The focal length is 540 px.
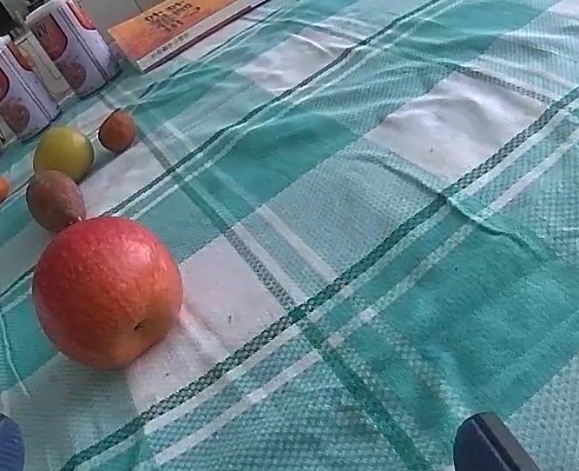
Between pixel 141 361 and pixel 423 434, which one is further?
pixel 141 361

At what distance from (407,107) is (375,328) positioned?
6.02 inches

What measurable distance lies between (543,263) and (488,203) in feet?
0.138

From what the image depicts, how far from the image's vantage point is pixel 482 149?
0.817ft

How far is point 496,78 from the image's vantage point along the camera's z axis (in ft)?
0.938

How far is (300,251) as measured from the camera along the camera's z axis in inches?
9.77

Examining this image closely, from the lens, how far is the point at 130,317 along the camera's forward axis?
20.8 centimetres

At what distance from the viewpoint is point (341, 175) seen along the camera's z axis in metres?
0.277

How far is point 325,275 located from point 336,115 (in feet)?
0.426

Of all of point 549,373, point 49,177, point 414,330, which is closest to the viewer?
point 549,373

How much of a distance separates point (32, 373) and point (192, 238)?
11.7 cm

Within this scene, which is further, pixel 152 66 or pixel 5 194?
pixel 152 66

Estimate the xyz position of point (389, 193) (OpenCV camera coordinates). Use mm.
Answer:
(48, -20, 253)

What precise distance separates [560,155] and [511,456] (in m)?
0.178

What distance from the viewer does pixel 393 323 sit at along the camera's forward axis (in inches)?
7.82

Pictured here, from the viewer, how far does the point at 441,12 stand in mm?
375

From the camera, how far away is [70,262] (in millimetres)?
207

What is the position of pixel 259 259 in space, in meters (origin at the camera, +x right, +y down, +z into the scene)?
(-0.014, 0.011, 0.256)

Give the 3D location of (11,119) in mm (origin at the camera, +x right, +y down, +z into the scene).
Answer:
(-317, -138, 548)

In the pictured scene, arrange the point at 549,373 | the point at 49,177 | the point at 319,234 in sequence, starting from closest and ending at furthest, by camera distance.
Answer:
the point at 549,373, the point at 319,234, the point at 49,177

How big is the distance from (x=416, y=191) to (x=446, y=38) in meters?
0.159

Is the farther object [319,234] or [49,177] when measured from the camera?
[49,177]

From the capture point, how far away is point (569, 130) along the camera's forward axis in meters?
0.233
